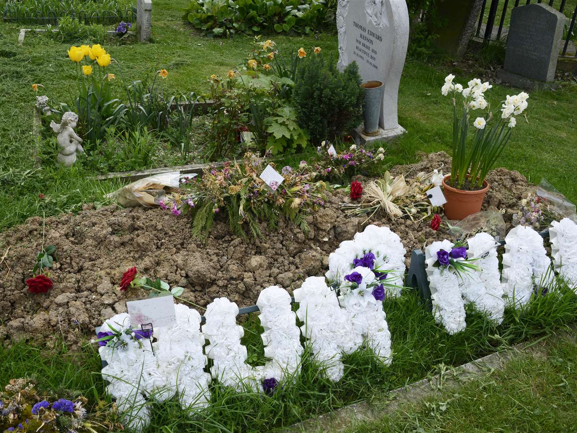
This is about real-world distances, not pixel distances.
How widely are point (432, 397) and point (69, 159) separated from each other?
3436mm

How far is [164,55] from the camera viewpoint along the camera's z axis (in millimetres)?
7814

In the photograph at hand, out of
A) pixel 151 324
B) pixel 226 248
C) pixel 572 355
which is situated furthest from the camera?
pixel 226 248

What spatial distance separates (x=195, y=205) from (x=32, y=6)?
24.2 feet

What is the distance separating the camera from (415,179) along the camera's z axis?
4.28 meters

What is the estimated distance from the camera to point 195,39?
8.89m

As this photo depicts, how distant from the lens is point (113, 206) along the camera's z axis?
3.75m

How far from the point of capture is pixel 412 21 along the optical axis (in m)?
8.24

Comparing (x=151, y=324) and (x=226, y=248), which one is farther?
(x=226, y=248)

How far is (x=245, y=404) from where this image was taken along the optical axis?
2500 millimetres

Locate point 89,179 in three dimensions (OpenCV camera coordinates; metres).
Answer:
(-1.61, -0.30, 4.21)

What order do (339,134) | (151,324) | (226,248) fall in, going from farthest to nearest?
1. (339,134)
2. (226,248)
3. (151,324)

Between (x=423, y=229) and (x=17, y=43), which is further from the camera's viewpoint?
(x=17, y=43)

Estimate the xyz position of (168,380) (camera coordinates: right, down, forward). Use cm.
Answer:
(-57, 78, 246)

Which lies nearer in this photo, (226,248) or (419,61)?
(226,248)

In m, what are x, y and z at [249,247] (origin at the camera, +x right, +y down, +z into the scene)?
(-0.26, 0.21, 3.48)

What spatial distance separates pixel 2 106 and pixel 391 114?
407 centimetres

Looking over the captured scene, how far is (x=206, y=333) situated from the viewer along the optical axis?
2524 millimetres

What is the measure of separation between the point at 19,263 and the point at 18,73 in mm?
4060

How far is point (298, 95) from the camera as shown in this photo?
4972mm

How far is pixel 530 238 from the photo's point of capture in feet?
10.5

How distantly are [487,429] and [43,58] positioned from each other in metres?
6.89

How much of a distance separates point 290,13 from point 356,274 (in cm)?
777
